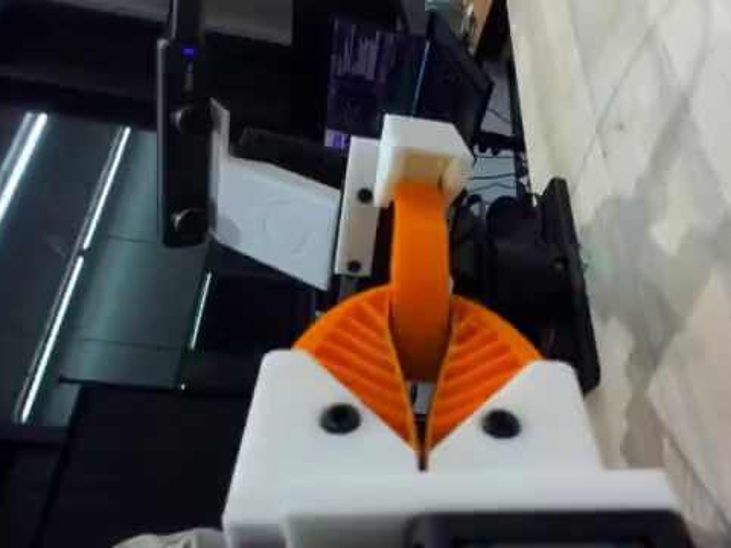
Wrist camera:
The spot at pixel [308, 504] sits 0.09 metres from the camera.
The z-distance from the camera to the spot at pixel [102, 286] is 2.97 metres.
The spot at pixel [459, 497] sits 0.09 metres from the camera.
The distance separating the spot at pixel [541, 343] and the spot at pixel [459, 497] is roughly 0.38 metres.
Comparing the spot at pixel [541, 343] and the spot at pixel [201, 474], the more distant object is the spot at pixel [201, 474].
